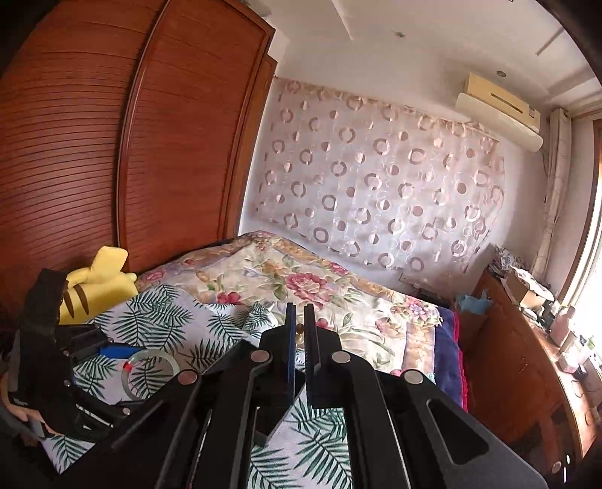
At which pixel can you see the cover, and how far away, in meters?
[181, 316], 0.433 meters

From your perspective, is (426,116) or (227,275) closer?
(227,275)

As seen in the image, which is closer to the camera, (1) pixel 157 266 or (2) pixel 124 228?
(2) pixel 124 228

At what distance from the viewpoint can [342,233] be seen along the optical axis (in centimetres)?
210.1

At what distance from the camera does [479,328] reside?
1317 millimetres

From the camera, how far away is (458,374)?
74.7 cm

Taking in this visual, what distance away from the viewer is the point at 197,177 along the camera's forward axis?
107.2 centimetres

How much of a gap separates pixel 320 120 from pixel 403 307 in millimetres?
1705

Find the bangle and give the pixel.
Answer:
[151,370]

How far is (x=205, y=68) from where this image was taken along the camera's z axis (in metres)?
0.750

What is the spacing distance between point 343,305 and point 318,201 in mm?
1229

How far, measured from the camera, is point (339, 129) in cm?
183.3

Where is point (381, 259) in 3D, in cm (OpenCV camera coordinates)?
(74.5, 5.7, 202.6)

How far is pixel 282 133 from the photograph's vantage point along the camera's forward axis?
6.689 feet

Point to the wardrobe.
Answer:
(112, 131)

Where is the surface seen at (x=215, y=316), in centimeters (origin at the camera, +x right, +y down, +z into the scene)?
(-18.2, 13.5, 46.4)

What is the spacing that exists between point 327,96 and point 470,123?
1.316 m

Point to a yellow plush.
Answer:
(99, 279)

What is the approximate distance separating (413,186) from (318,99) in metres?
1.174

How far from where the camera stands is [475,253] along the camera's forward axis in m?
1.620
